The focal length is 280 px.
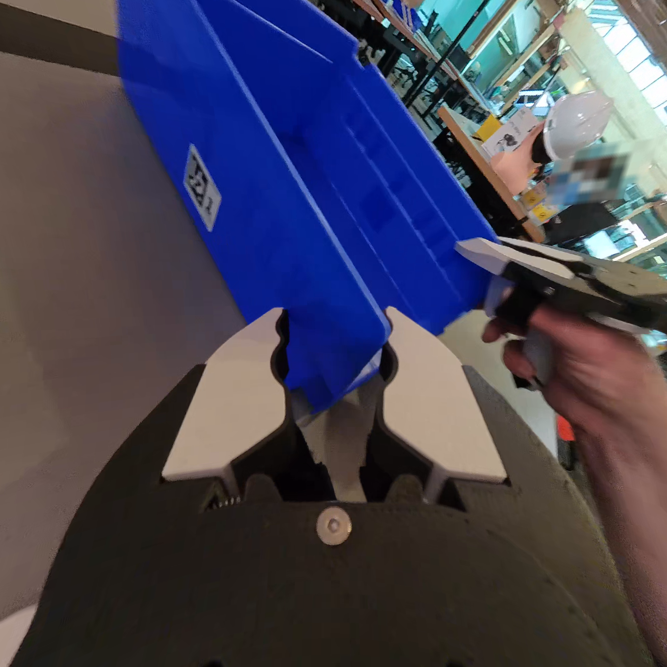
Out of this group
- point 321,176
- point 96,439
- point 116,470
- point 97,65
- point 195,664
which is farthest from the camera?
point 321,176

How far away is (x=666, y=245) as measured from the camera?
478.2 centimetres

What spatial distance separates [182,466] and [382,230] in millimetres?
289

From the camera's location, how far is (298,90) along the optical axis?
11.11 inches

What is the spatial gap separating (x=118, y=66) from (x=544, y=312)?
379 millimetres

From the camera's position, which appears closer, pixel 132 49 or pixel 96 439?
pixel 96 439

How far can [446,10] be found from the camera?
491.6 cm

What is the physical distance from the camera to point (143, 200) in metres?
0.181

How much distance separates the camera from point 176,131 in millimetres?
169

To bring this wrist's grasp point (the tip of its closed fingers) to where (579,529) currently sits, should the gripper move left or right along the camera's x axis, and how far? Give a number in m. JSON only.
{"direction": "right", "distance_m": 0.045}

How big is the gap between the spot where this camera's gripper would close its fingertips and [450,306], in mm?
173

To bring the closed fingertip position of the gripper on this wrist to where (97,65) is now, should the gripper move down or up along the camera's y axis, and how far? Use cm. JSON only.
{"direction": "up", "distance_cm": 18.8}

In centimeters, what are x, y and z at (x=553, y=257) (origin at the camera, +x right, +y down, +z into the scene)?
(17.6, -6.1, 22.3)

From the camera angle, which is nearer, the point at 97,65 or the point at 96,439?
the point at 96,439

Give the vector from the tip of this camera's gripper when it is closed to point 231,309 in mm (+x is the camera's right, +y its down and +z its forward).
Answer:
(-67, -5, 40)

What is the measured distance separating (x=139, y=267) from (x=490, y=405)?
0.184m

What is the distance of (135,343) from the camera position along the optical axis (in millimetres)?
142

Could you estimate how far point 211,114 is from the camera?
139 millimetres

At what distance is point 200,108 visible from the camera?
0.144 m

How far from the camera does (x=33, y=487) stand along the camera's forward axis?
0.333 feet

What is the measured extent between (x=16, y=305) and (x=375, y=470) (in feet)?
0.678

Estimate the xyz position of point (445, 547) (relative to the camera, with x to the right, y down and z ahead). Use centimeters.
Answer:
(1.9, 3.5, 4.6)

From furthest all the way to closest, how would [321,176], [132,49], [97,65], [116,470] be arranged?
[321,176] → [97,65] → [132,49] → [116,470]

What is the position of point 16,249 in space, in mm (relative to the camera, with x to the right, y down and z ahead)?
(-148, -39, 130)

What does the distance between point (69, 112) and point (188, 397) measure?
0.226 meters

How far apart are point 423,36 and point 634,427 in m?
4.902

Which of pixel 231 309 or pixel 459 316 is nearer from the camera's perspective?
pixel 231 309
